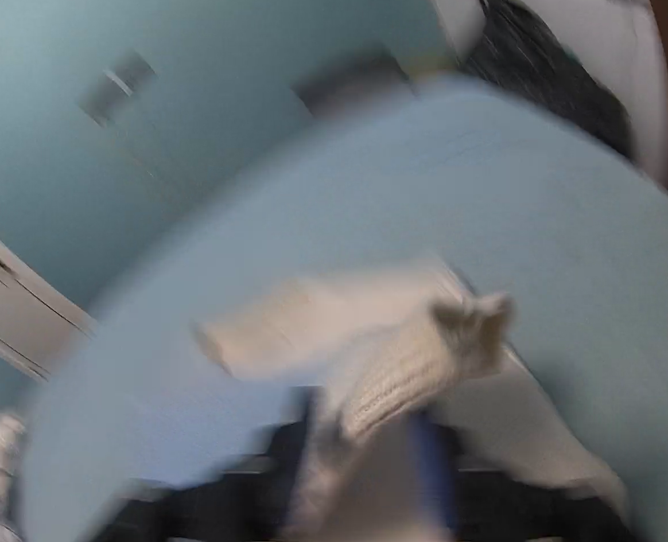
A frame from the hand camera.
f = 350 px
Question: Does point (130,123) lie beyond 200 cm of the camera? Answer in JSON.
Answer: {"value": false}

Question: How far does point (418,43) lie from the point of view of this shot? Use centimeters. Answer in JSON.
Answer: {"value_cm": 122.7}

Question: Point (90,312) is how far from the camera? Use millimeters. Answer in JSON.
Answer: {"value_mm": 1625}

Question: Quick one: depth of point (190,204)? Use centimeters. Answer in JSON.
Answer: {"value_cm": 145.7}

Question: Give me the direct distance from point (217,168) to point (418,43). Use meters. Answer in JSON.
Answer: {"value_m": 0.969}

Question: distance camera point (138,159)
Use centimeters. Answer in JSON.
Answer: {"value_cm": 127.9}

